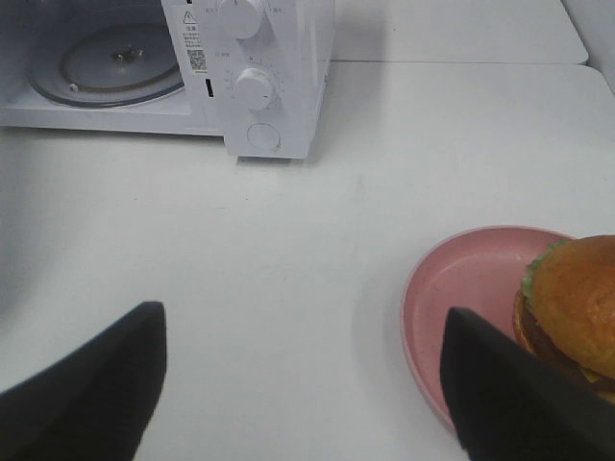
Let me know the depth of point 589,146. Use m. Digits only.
0.535

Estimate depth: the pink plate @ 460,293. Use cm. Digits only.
40.7

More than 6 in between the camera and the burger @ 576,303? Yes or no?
yes

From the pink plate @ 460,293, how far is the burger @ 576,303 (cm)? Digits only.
11.6

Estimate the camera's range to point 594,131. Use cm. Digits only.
55.3

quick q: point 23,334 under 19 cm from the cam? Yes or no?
no

